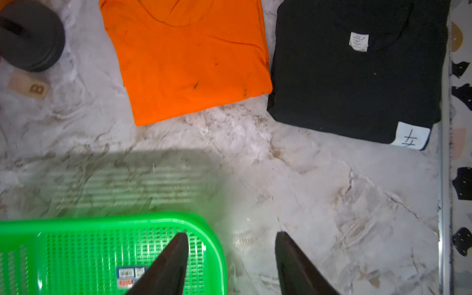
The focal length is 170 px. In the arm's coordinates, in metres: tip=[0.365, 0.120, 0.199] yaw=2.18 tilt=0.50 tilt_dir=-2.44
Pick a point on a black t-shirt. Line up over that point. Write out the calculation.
Black t-shirt: pixel (358, 77)
Where the gripper would land: (238, 181)
Error right in the image: about 0.191 m
Error up in the image: about 0.164 m
Image right, in the arm's axes = (cos(yaw), sin(yaw)) = (cos(2.18), sin(2.18)) = (-0.572, 0.820)
Image up, in the arm's axes = (-sin(yaw), cos(yaw)) = (-0.820, -0.572)
Move = error right * image right + error up * image up = 0.191 * (-0.572, 0.820) + 0.164 * (-0.820, -0.572) = (-0.244, 0.063) m
Target = tip + move = (0.365, 0.120) + (-0.244, 0.063) = (0.121, 0.183) m
Length of the move = sqrt((-0.244)^2 + 0.063^2) = 0.252 m
Already lined up (within 0.02 m)? 0.252 >= 0.02, so no
